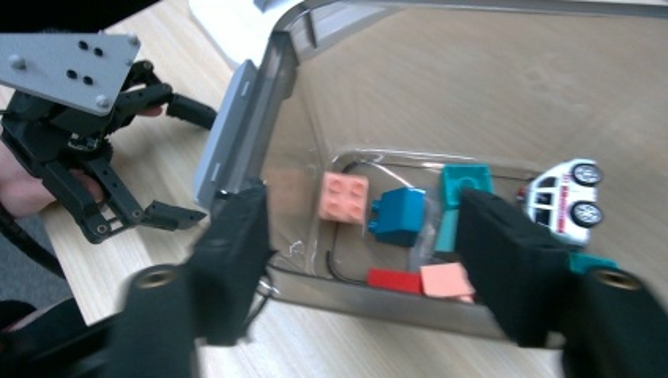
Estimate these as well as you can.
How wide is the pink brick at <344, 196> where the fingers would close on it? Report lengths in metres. 0.035 m.
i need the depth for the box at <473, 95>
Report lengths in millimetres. 235 mm.
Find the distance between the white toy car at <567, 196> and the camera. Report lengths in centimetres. 21.5 cm.
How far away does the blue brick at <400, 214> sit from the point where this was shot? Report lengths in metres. 0.226 m.
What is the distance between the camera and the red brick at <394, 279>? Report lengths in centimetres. 20.6 cm.
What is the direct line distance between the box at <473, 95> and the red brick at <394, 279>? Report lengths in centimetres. 13.6 cm.
